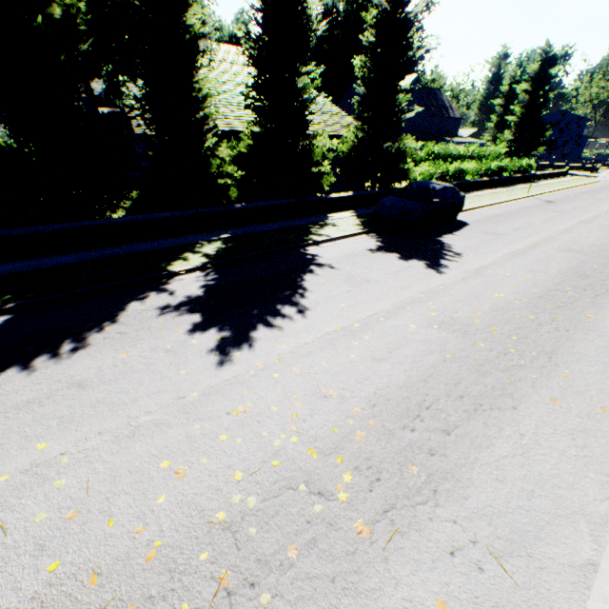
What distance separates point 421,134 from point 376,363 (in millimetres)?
53070

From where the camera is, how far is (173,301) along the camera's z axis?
6668mm

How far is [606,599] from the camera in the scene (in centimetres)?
243

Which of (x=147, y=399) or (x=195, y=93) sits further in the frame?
(x=195, y=93)

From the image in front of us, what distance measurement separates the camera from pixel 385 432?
3770 mm

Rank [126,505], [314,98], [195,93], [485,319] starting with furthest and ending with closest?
[314,98] → [195,93] → [485,319] → [126,505]

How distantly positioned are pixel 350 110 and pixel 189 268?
47.5m

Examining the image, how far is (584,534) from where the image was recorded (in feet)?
9.32

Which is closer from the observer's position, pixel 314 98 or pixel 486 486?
pixel 486 486

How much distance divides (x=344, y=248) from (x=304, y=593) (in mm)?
8914

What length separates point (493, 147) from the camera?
26.6 metres

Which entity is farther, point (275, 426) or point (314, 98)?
point (314, 98)

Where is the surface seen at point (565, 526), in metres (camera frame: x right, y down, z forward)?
(2.48, 2.11, 2.89)

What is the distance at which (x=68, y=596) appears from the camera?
237cm

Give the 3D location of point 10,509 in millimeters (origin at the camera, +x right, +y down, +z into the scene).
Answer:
(-2794, 1952, 2898)

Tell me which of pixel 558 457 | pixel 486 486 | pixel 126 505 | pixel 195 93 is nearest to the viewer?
pixel 126 505

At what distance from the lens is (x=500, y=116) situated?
61.7 m

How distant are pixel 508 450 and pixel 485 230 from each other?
11.5m

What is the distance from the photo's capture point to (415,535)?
2.80m

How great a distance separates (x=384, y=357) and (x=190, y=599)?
3.79 metres

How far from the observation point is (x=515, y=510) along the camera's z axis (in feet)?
9.87

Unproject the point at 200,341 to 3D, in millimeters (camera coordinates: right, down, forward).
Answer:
(-1835, 645, 5363)

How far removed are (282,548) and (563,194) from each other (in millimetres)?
30161
